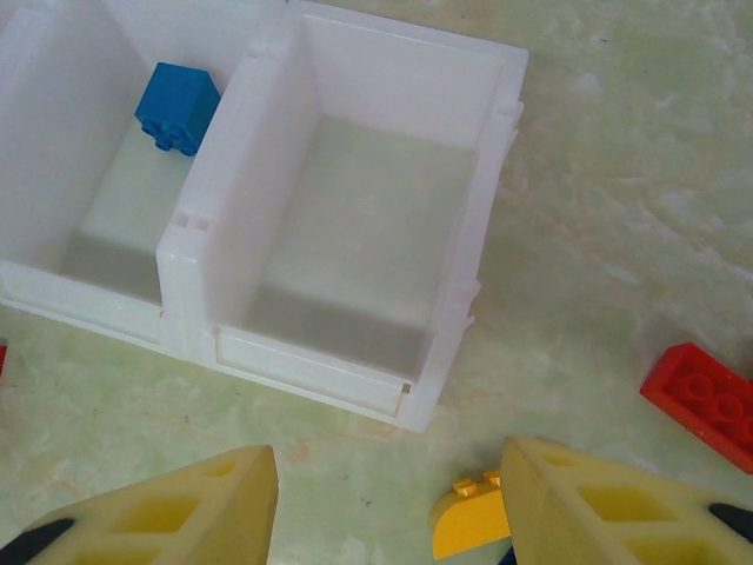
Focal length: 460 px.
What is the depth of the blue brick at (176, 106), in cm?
27.3
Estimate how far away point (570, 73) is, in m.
0.301
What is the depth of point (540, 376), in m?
0.249
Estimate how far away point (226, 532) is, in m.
0.067
